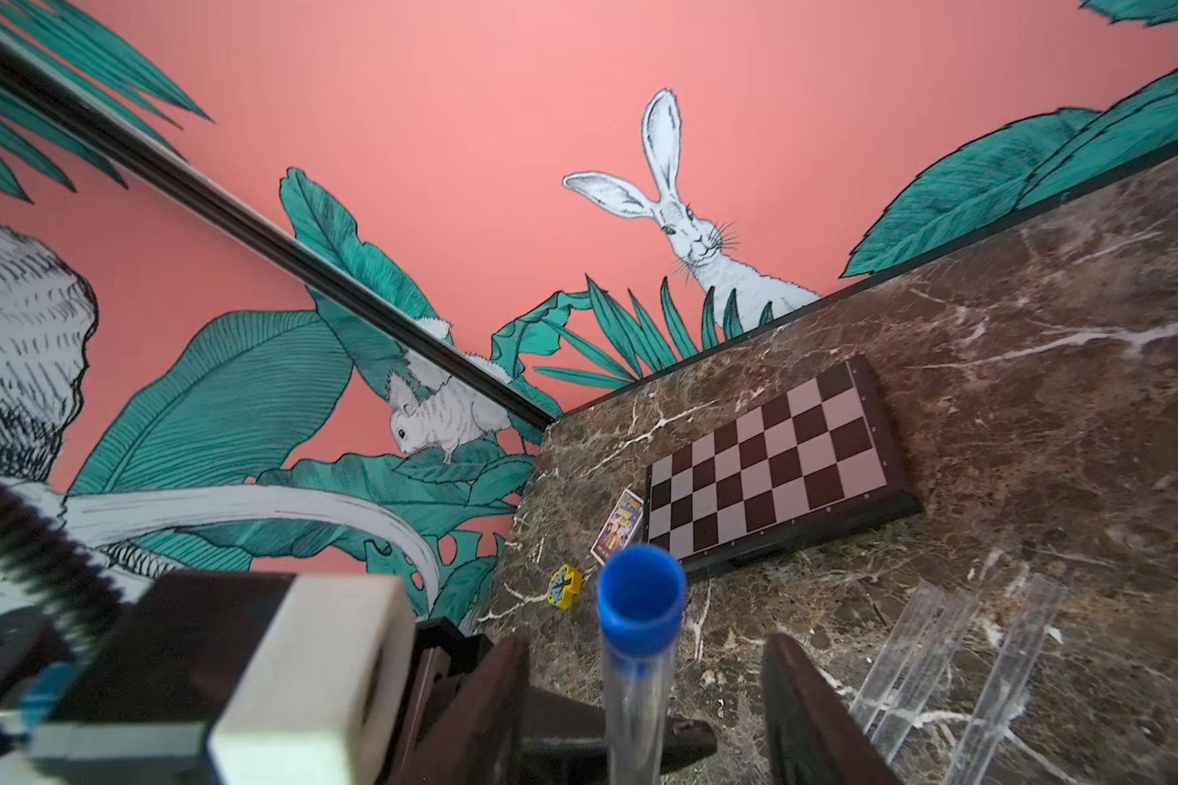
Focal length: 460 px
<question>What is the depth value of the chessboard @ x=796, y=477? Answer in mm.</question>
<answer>416 mm</answer>
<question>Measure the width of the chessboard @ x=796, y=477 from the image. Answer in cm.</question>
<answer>14.4 cm</answer>
